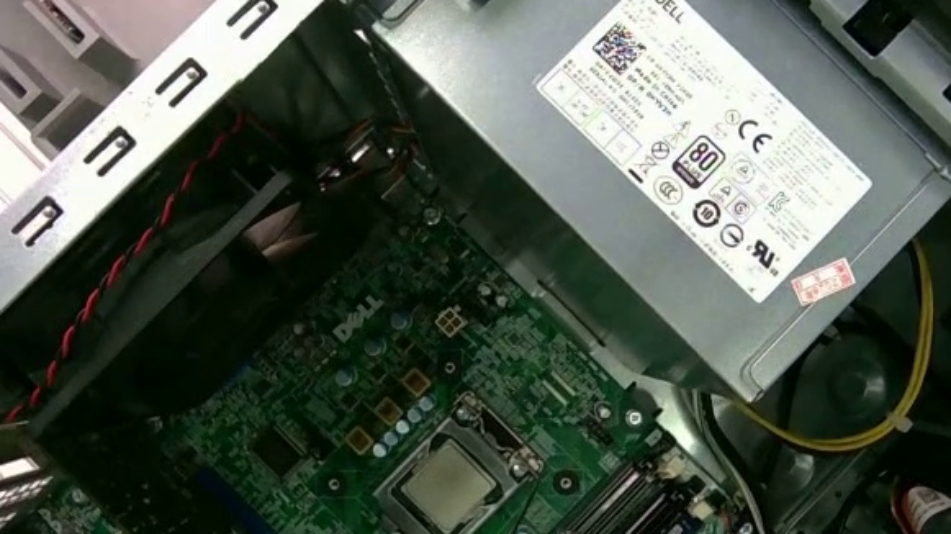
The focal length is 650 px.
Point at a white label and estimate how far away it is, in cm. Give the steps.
Location: (711, 161)
Opposite edges: (596, 30), (816, 245)
Size in pixels = √((816 - 596)² + (245 - 30)²) = 308 px
Physical size ≈ 7.7 cm
Depth = focal length · physical size / size in pixels = 650 · 7.7 / 308 = 16.2 cm
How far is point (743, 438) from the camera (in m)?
0.309
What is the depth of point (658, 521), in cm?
28.5
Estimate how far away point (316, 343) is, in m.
0.298
